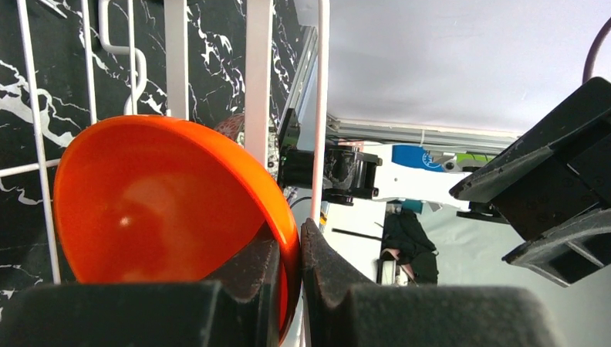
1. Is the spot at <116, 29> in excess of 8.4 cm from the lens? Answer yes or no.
Yes
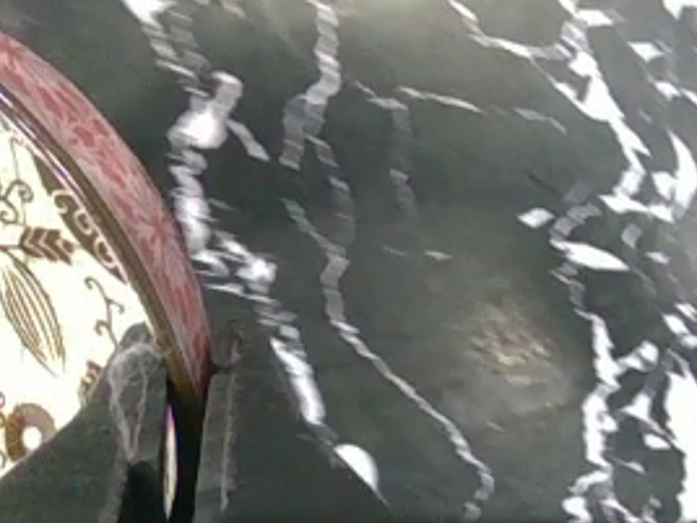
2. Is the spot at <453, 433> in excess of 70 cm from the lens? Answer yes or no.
No
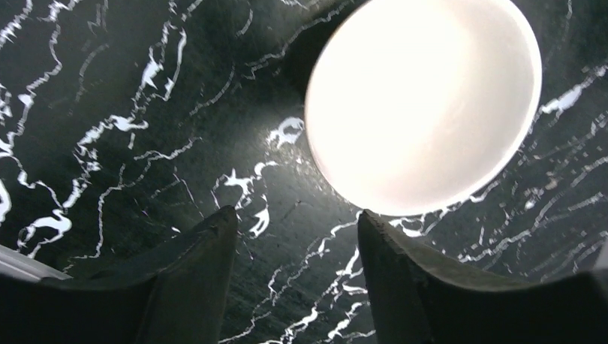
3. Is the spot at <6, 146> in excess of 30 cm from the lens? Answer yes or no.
No
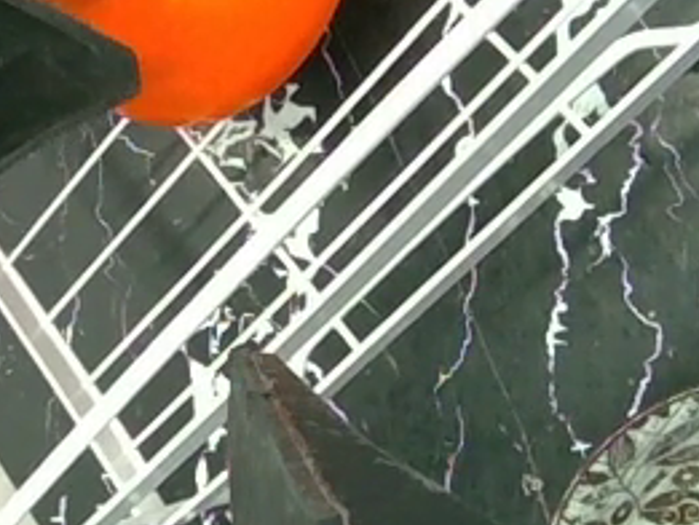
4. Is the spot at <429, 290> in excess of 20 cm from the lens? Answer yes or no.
Yes
